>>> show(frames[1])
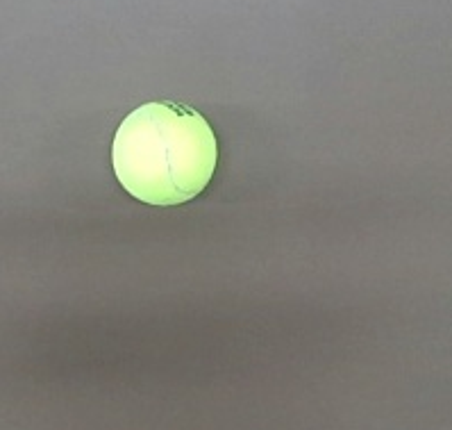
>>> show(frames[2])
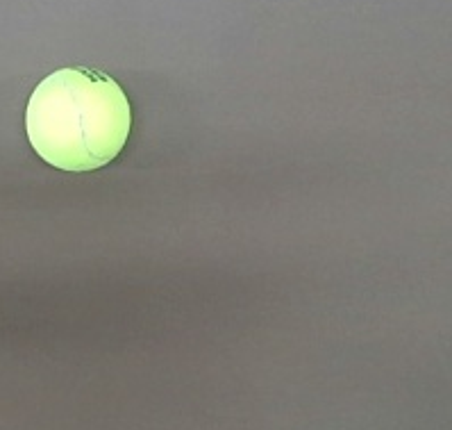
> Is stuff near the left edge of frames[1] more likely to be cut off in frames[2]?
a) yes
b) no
a
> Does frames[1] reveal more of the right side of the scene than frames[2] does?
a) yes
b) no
b
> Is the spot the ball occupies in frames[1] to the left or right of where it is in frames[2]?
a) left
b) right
b
